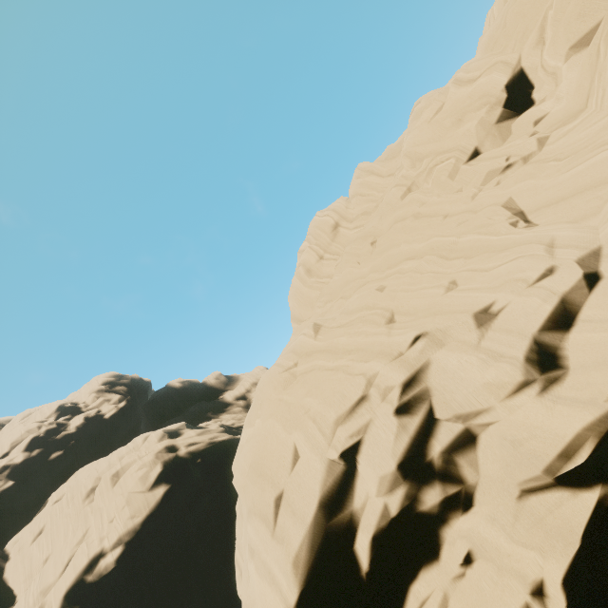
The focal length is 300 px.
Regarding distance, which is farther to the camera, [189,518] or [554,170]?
[189,518]

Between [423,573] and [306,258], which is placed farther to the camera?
[306,258]

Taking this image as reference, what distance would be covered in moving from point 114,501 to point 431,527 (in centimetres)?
4768

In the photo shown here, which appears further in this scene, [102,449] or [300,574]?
[102,449]

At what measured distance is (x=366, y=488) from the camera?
28.7 ft

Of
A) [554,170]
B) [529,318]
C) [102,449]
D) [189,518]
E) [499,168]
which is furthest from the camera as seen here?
[102,449]

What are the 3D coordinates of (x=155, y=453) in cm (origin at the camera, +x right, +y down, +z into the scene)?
(-2276, 2290, 4653)

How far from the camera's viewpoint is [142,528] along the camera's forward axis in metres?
37.8

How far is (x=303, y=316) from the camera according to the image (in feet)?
74.1

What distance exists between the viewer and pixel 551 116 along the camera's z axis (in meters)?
14.4

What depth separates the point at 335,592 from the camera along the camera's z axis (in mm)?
8352

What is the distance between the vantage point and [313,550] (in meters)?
8.42

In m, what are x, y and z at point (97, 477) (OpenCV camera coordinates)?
(-30.50, 25.59, 44.88)

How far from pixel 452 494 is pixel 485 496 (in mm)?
782

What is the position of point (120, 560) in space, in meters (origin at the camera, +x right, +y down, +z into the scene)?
(-21.39, 29.79, 35.38)

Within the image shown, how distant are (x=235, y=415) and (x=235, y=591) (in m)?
34.7

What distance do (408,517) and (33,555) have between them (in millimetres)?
56036

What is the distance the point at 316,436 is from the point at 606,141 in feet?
49.8

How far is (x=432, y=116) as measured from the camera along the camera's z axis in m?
18.2

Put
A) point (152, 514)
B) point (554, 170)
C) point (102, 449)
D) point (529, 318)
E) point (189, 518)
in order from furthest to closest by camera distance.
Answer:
point (102, 449), point (189, 518), point (152, 514), point (554, 170), point (529, 318)

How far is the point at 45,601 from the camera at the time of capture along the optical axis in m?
33.7

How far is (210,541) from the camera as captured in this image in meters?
41.5

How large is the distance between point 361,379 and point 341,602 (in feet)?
19.8
